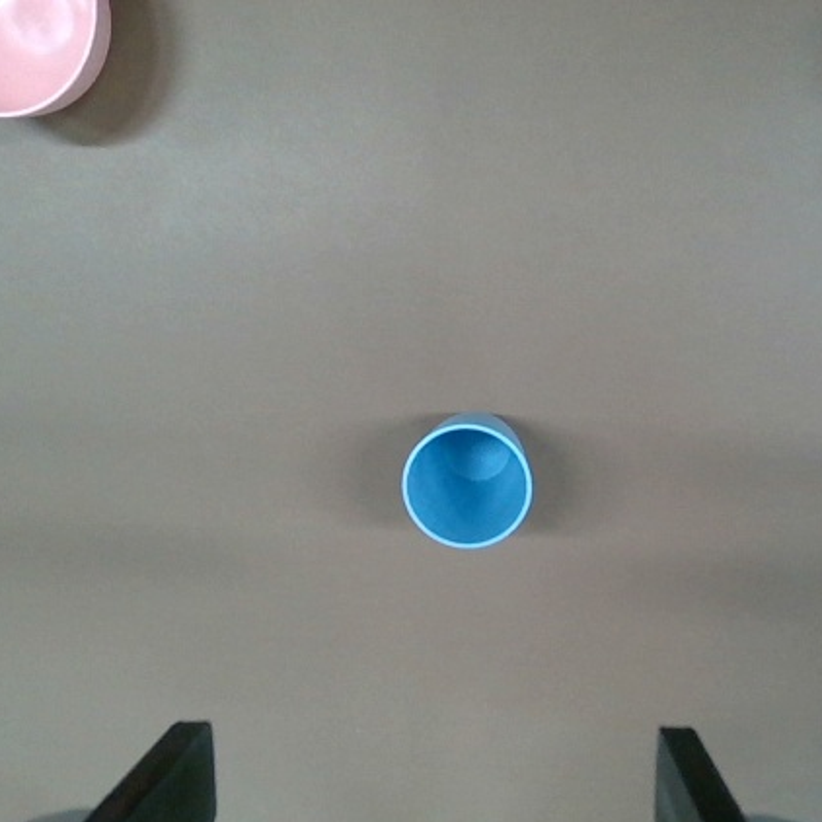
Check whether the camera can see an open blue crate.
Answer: Nope
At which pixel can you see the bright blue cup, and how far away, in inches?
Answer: x=468, y=480, 22.1 inches
